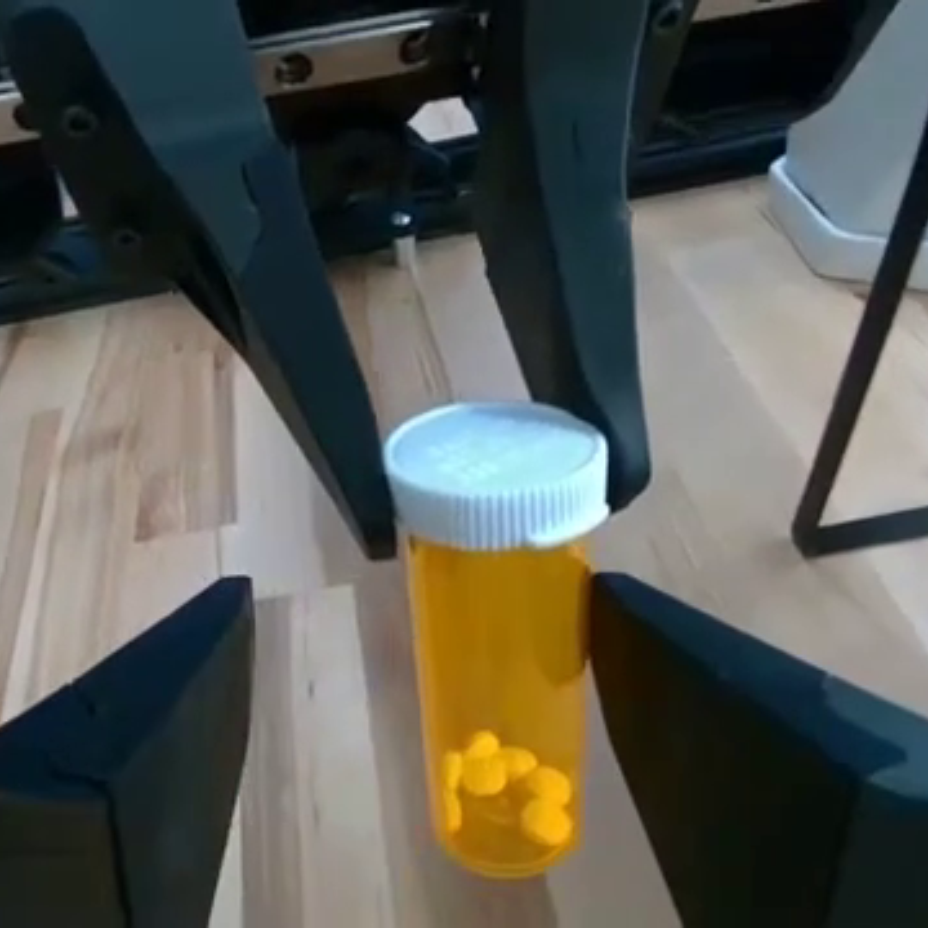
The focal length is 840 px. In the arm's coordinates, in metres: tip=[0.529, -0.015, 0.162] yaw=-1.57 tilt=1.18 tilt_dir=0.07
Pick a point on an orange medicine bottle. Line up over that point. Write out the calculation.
Orange medicine bottle: pixel (506, 676)
Where the gripper would land: (434, 606)
Gap right in the image ≈ 0.008 m
Gap up in the image ≈ -0.012 m
Image right, in the arm's axes = (cos(yaw), sin(yaw)) = (cos(-1.57), sin(-1.57)) = (0.001, -1.000)
Image up, in the arm's axes = (-sin(yaw), cos(yaw)) = (1.000, 0.001)
Move = gap right × image right + gap up × image up = 0.008 × (0.001, -1.000) + (-0.012) × (1.000, 0.001) = (-0.012, -0.008) m
Target = tip + move = (0.529, -0.015) + (-0.012, -0.008) = (0.517, -0.023) m
Distance to move = √((-0.012)² + (-0.008)²) = 0.014 m
Lined up to begin with (within 0.02 m)? 0.014 < 0.02, so yes
